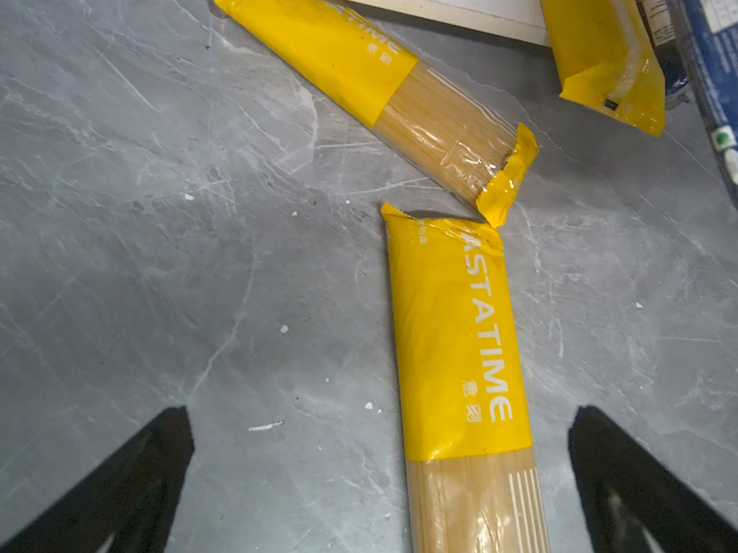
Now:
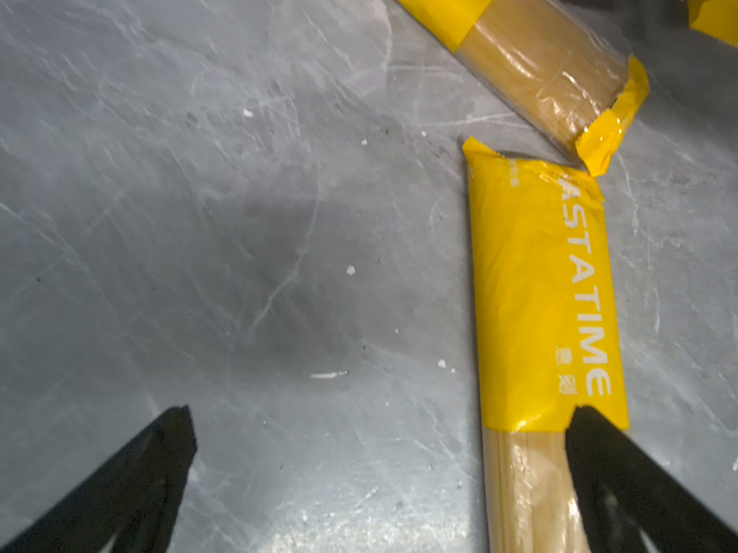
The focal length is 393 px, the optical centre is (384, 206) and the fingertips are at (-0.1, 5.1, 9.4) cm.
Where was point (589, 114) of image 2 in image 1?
[485, 176]
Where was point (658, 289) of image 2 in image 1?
[561, 320]
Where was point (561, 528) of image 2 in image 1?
[472, 545]
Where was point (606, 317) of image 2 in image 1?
[506, 351]
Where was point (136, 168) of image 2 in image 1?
[86, 254]
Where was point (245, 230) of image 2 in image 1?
[186, 301]
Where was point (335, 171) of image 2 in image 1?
[268, 242]
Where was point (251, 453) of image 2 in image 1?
[193, 507]
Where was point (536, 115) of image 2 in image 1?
[443, 179]
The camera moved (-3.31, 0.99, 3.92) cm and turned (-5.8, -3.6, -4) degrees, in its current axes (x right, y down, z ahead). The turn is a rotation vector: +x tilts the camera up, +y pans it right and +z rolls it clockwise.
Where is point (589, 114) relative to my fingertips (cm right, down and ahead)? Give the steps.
Same point in image 1: (485, 176)
Lens distortion: small
With the camera's turn undone = (485, 176) rotated by (5.8, 3.6, 4) degrees = (517, 143)
Disparity in x = 517 − 589 = -72 px
Pixels from centre = 517 − 384 = 133 px
Depth = (focal length × move right − pixels from centre × move ahead) / disparity = (393 × (-3.31) − 133 × 3.92) / (-72) = (-1300.83 − 521.36) / (-72) = -1822.19 / (-72) = 25.3 cm
Right of the camera ≈ 13.3 cm
Down from the camera ≈ -5.6 cm
From the fingertips = (right, down, depth) − fingertips = (13.3, -5.6, 25.3) − (-0.1, 5.1, 9.4) = (13.4, -10.7, 15.9) cm
Between the fingers? no
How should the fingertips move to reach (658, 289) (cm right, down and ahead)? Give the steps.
Same point in image 1: (561, 320)
Lens distortion: small
With the camera's turn undone = (561, 320) rotated by (5.8, 3.6, 4) degrees = (579, 294)
Disparity in x = 579 − 658 = -79 px
Pixels from centre = 579 − 384 = 195 px
Depth = (focal length × move right − pixels from centre × move ahead) / disparity = (393 × (-3.31) − 195 × 3.92) / (-79) = (-1300.83 − 764.4) / (-79) = -2065.23 / (-79) = 26.1 cm
Right of the camera ≈ 18.4 cm
Down from the camera ≈ 5.2 cm
From the fingertips = (right, down, depth) − fingertips = (18.4, 5.2, 26.1) − (-0.1, 5.1, 9.4) = (18.5, 0.1, 16.7) cm
Between the fingers? no
